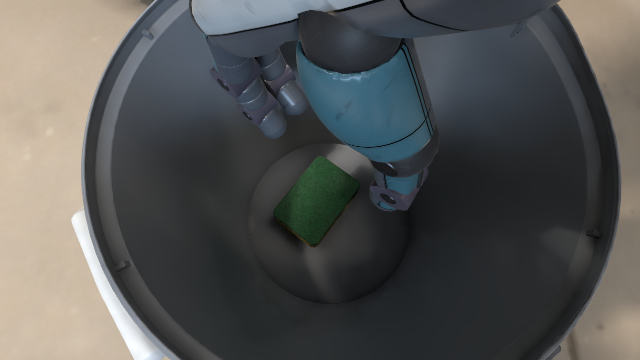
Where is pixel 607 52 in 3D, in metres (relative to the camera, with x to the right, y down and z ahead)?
(0.440, -0.195, 0.517)

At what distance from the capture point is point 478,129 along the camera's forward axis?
27.8 centimetres

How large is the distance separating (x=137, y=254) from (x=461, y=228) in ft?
0.831

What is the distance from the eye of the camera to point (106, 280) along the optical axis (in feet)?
0.539

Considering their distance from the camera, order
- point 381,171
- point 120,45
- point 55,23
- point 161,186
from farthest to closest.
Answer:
point 55,23 > point 161,186 > point 120,45 > point 381,171

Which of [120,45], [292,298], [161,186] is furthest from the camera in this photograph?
[292,298]

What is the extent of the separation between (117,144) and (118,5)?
46.5cm

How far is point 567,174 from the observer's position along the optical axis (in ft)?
0.647

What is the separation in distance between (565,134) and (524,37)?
68mm

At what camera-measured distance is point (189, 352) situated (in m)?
0.151

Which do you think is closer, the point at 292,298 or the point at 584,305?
the point at 584,305

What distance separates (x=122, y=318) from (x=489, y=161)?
10.56 inches

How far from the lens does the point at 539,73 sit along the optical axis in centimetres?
21.5

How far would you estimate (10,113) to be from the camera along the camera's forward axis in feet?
1.517

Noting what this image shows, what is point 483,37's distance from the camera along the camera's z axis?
0.780ft

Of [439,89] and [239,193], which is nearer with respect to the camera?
[439,89]

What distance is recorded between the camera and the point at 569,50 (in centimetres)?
20.2

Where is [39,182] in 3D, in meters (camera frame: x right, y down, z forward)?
(-0.360, 0.003, 0.433)

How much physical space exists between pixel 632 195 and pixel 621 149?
66 mm

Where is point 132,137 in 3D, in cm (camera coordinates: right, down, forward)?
(-11.1, -2.5, 20.1)

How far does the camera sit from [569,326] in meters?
0.146

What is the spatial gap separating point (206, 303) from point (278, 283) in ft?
0.672

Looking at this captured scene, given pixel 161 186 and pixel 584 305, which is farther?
pixel 161 186
